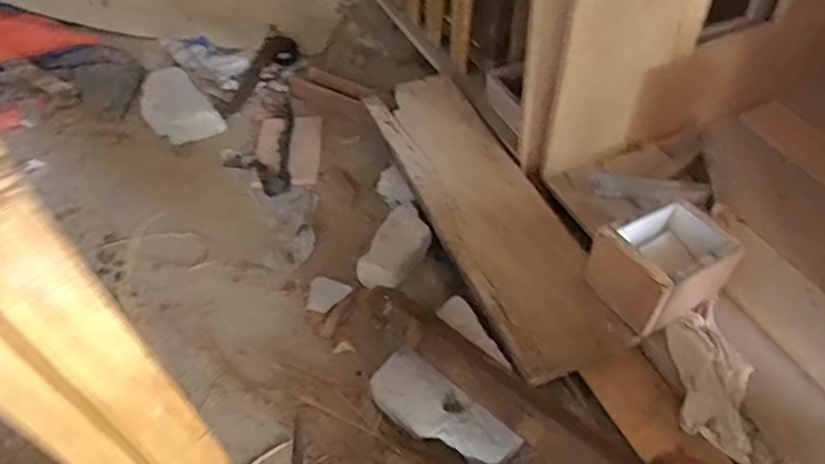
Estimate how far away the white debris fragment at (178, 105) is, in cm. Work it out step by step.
Opposite edges: (149, 72), (206, 138)
Physical size ≈ 18.5 cm
Apparent size = √((206 − 149)² + (138 − 72)²) = 87 px
Focal length ≈ 630 px
Distance from the camera = focal length × physical size ÷ apparent size = 630 × 18.5 ÷ 87 = 134.0 cm
